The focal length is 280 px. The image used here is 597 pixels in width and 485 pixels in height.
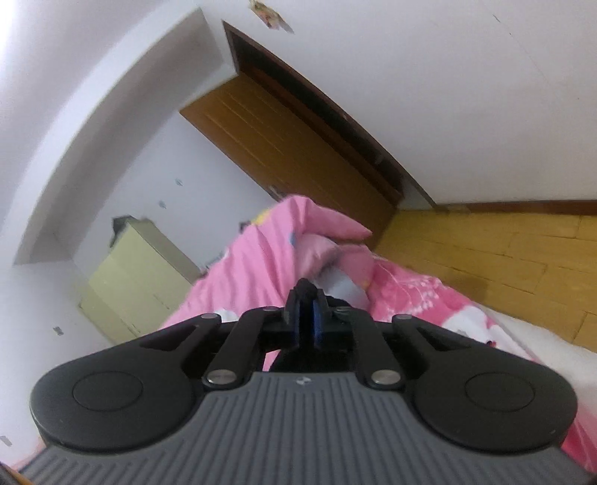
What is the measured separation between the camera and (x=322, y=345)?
0.299 feet

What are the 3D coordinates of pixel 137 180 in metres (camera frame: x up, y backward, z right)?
(0.505, -2.406, -1.649)

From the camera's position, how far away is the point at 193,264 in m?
2.573

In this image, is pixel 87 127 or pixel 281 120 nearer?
pixel 87 127

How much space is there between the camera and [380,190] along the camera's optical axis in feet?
8.400

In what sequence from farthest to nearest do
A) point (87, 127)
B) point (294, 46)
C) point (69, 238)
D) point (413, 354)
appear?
1. point (69, 238)
2. point (87, 127)
3. point (294, 46)
4. point (413, 354)

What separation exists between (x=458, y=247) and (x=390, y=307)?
1.039 m

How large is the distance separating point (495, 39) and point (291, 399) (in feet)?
3.018

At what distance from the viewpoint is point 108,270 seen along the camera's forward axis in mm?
1980

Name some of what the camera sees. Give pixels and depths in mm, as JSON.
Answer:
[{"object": "heaped pink quilt", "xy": [269, 254], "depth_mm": 631}, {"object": "brown wooden door", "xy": [284, 142], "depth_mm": 2402}, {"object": "pale yellow cabinet", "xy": [138, 276], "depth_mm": 2064}]

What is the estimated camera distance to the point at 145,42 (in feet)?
5.005

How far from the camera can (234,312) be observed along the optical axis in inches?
22.18

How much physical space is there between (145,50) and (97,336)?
2.492 metres

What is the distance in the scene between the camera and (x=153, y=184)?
2.446m

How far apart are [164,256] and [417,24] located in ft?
7.631

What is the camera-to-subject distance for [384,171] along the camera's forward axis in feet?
8.210

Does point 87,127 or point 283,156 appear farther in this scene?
point 283,156

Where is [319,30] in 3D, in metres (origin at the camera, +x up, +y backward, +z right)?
(0.935, -1.055, 0.082)
